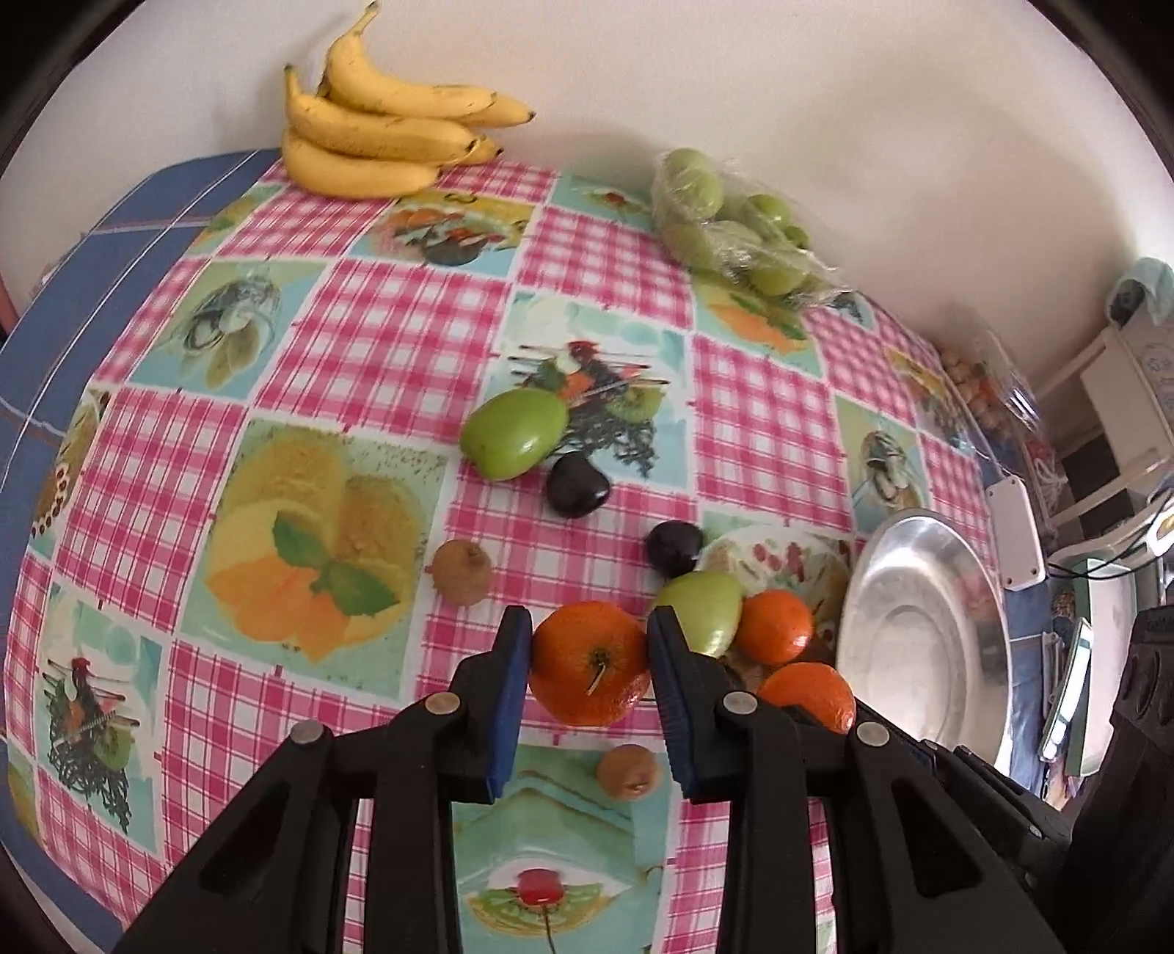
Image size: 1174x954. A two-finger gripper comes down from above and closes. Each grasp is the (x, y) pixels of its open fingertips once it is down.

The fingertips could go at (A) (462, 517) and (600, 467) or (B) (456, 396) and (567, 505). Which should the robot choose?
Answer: B

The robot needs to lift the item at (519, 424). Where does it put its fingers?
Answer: [[442, 465], [577, 424]]

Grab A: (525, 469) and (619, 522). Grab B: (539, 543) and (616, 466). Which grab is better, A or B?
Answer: B

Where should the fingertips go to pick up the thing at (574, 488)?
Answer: [[516, 537], [621, 456]]

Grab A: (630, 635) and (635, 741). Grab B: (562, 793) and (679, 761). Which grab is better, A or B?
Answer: B

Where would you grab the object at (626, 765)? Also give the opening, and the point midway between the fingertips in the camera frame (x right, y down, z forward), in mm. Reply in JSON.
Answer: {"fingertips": [[595, 815], [646, 723]], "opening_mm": 47, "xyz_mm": [16, 113, 169]}

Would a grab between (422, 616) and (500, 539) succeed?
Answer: Yes

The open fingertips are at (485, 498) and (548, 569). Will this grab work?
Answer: No

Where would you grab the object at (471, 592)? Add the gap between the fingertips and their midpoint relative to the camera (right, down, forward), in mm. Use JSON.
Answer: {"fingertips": [[407, 577], [515, 578]], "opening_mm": 46, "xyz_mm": [-52, 31, 184]}

